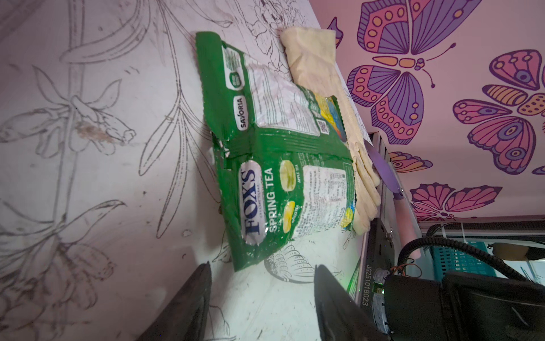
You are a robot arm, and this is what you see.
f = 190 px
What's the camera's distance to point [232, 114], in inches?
4.7
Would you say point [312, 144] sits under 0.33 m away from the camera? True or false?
True
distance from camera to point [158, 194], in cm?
9.6
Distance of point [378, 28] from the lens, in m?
0.322
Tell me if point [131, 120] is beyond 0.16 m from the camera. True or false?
False
